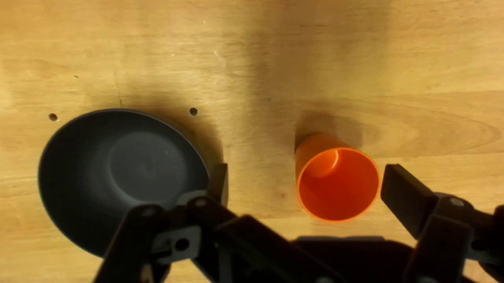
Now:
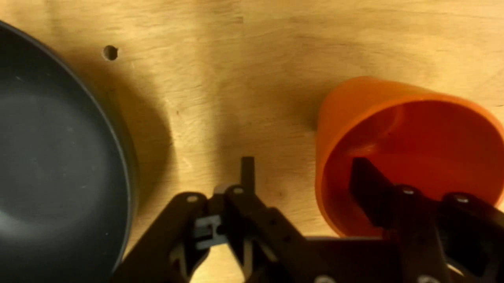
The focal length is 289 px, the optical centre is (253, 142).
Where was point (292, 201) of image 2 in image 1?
[289, 199]
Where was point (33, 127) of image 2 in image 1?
[146, 149]
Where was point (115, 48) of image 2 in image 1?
[196, 109]
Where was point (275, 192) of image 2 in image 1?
[280, 194]
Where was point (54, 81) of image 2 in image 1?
[163, 128]
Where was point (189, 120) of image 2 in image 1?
[234, 151]
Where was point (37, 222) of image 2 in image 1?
[144, 199]
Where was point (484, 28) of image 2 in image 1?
[410, 113]
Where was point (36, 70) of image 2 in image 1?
[156, 123]
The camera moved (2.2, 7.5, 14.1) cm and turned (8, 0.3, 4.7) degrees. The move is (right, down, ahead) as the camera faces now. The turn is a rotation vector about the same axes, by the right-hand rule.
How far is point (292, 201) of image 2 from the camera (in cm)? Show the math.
Match in image 1: (289, 199)
Lens distortion: small
Corrected for the turn = (289, 199) rotated by (-8, -0.3, -4.7) degrees = (295, 239)
Disparity in y = 239 - 201 = 38 px
Pixels from centre = 239 - 142 = 97 px
Depth = (focal length * move down - pixels from centre * move ahead) / disparity = (289 * 7.5 - 97 * 14.1) / 38 = (2167.5 - 1367.7) / 38 = 799.8 / 38 = 21.0 cm
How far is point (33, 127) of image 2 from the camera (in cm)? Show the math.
Match in image 1: (146, 149)
Lens distortion: small
Corrected for the turn = (146, 149) rotated by (-8, -0.3, -4.7) degrees = (145, 199)
Disparity in x = 145 - 33 = 112 px
Pixels from centre = 145 - 253 = -108 px
Depth = (focal length * move right - pixels from centre * move ahead) / disparity = (289 * 2.2 - (-108) * 14.1) / 112 = (635.8 - (-1522.8)) / 112 = 2158.6 / 112 = 19.3 cm
